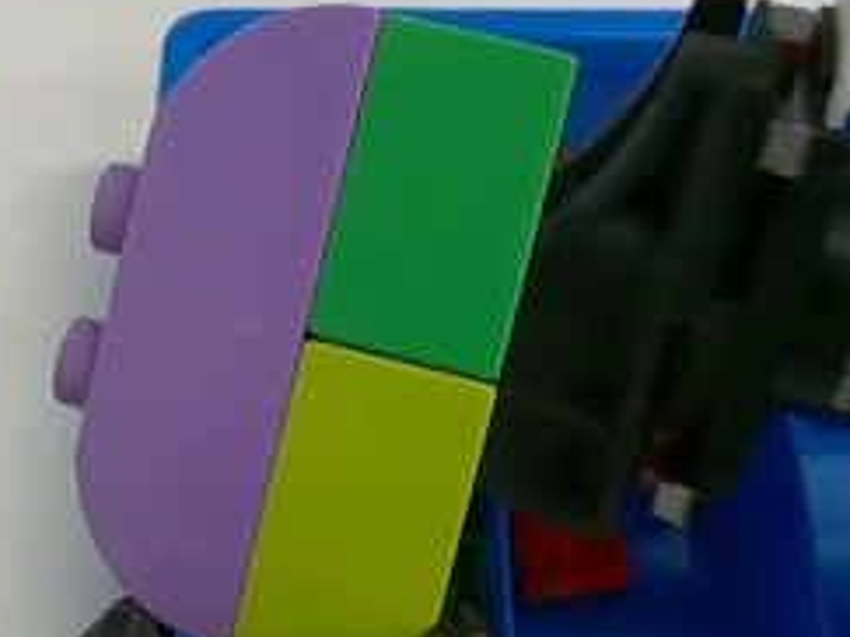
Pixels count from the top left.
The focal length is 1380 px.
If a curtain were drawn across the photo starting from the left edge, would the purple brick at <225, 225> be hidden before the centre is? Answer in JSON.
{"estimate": "yes"}
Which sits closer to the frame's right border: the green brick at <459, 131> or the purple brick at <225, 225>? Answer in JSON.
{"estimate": "the green brick"}
